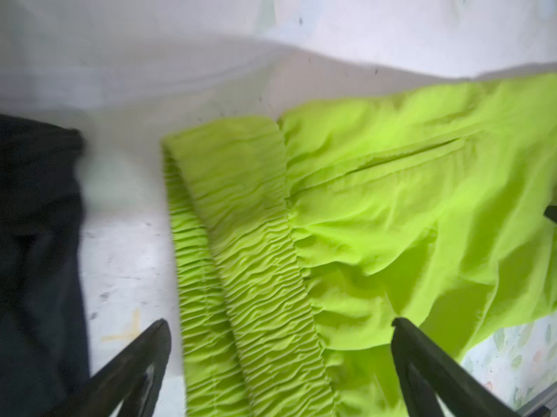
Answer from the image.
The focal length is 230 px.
| pixel 423,174 range from camera | 19.6 centimetres. |
| Distance (pixel 98,102, pixel 456,249) | 31.9 centimetres. |
| farther from viewpoint pixel 499,274 vs pixel 98,102 | Pixel 499,274. |
| pixel 255,48 camera range | 14.9 centimetres. |
| deeper of pixel 17,94 and pixel 456,249 | Pixel 456,249. |
| depth reading for pixel 367,283 | 18.4 centimetres. |
| point-to-point distance pixel 367,283–pixel 255,48 | 17.7 centimetres. |
| distance pixel 499,274 to pixel 423,174 | 19.4 centimetres. |
